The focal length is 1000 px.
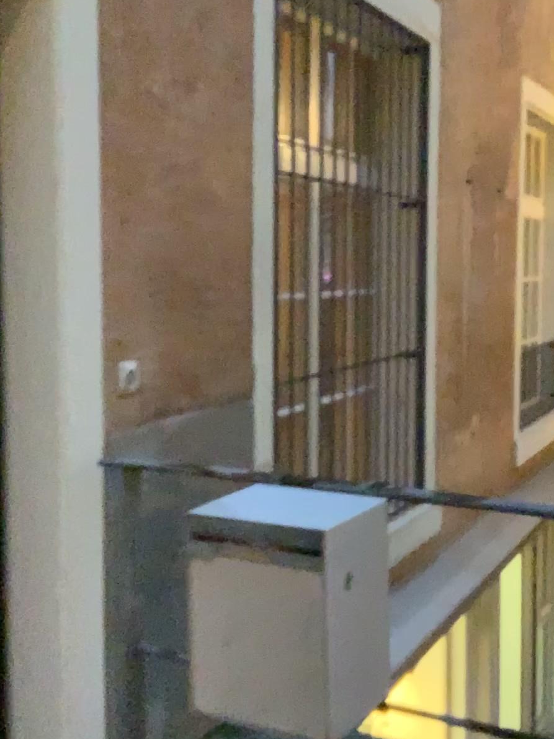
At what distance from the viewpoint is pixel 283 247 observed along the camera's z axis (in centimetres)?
328

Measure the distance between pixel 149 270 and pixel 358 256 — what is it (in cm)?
141

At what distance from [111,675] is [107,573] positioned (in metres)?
0.26

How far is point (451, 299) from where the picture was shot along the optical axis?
4.86m

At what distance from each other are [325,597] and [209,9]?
174cm

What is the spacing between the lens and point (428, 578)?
4411mm

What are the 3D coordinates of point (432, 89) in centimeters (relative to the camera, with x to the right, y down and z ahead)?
(72, -129, 452)

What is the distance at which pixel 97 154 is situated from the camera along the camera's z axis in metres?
2.38

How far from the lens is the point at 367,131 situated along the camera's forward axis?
3.89 meters

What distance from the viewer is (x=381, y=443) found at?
4.16 metres

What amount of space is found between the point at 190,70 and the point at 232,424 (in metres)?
1.05

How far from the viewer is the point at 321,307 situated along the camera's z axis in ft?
11.7

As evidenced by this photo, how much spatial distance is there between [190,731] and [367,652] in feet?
3.63

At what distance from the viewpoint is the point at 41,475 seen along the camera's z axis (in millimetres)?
2389

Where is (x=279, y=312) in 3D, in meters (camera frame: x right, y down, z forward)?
(0.01, -0.19, 3.27)

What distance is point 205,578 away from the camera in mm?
1970

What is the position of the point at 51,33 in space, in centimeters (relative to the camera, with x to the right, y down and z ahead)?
(-52, -77, 226)
